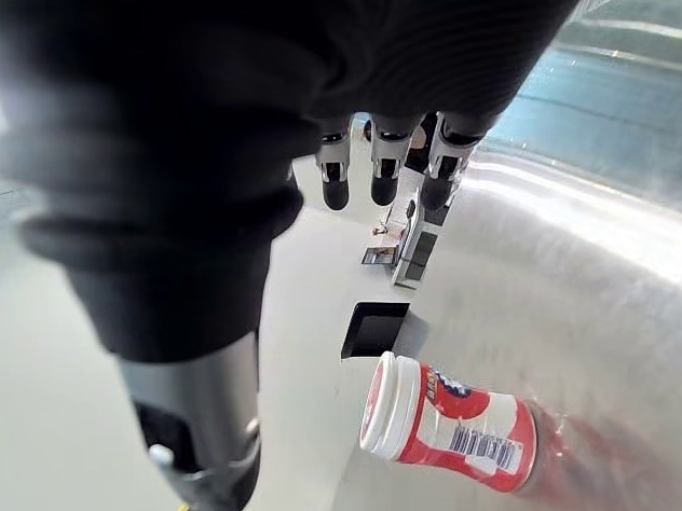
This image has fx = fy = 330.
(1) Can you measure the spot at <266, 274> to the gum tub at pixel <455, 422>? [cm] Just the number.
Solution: 18.0
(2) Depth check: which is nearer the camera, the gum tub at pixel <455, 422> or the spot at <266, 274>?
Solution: spot at <266, 274>
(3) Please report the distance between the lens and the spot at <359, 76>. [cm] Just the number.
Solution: 6.7
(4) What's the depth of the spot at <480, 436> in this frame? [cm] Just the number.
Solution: 19.3
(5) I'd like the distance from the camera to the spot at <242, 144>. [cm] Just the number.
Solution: 5.0
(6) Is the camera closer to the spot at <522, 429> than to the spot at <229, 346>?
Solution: No.
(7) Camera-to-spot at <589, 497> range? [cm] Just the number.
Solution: 19.1
